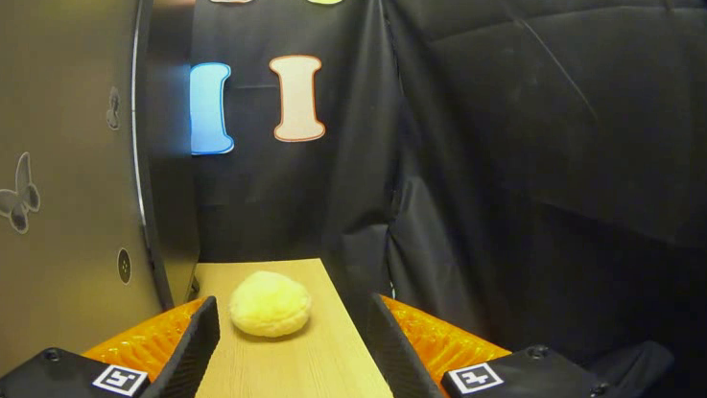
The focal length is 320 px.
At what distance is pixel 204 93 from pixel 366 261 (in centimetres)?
76.2

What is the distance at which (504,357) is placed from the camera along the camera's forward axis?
82 millimetres

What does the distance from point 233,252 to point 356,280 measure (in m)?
0.41

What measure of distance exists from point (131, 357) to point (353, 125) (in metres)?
0.90

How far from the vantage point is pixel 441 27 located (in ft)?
2.00

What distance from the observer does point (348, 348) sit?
48.3 centimetres

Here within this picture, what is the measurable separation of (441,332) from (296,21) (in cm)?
97.2

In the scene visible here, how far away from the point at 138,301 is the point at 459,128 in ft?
2.34

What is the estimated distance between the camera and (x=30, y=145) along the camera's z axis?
10.4 centimetres

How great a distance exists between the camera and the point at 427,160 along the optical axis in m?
0.83

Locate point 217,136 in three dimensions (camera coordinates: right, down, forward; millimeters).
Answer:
(-366, -191, 755)

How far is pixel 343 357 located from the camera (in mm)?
460

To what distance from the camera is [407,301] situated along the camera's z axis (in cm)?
89.7

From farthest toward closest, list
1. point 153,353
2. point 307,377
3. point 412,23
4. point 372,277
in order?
1. point 372,277
2. point 412,23
3. point 307,377
4. point 153,353

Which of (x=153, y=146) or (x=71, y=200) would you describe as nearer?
(x=71, y=200)

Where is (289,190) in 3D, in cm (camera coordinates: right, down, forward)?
(-19.2, -2.9, 90.4)

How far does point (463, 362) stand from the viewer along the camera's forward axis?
9.1cm

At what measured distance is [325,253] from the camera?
100.0cm

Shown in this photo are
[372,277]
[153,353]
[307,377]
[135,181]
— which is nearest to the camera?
[153,353]

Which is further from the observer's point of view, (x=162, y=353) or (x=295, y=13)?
(x=295, y=13)

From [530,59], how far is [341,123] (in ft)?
1.99

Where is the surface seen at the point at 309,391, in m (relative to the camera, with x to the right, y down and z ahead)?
(-0.046, 0.330, 0.371)

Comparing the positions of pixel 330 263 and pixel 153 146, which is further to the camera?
pixel 330 263
